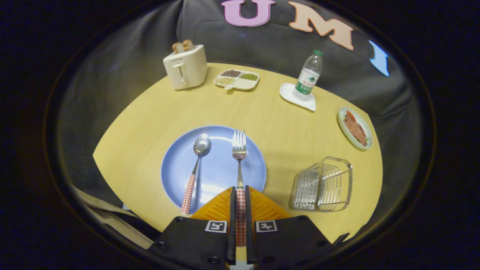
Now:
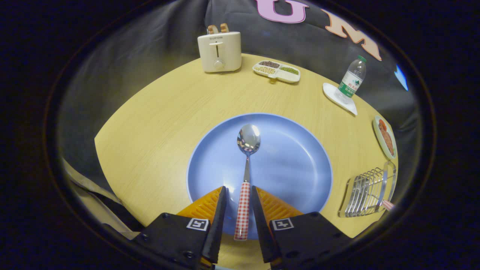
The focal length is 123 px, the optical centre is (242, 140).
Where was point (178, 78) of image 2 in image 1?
[154, 97]
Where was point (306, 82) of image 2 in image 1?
[263, 86]
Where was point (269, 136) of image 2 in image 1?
[218, 143]
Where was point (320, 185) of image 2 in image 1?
[260, 178]
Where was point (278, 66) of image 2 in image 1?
[239, 74]
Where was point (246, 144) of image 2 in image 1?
[200, 150]
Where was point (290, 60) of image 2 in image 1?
[256, 63]
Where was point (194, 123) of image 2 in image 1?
[167, 137]
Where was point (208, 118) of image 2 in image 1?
[176, 132]
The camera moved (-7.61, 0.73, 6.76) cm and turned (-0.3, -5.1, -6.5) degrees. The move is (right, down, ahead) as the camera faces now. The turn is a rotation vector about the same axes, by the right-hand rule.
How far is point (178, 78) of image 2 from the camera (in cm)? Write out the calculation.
Match in image 1: (154, 97)
Lens distortion: too large to triangulate
Depth ≈ 34.2 cm
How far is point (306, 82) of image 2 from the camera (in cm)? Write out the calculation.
Match in image 1: (263, 86)
Lens distortion: too large to triangulate
Depth ≈ 33.6 cm
